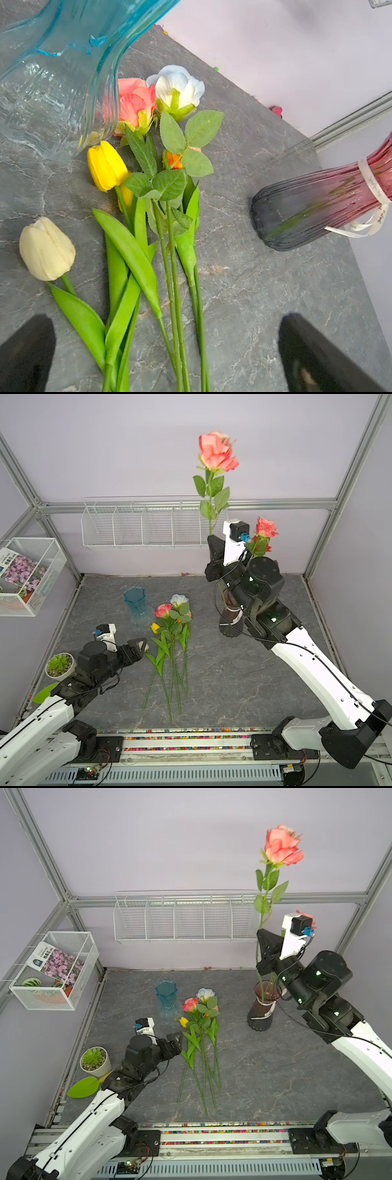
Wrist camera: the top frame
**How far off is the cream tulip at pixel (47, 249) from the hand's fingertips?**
5.1 inches

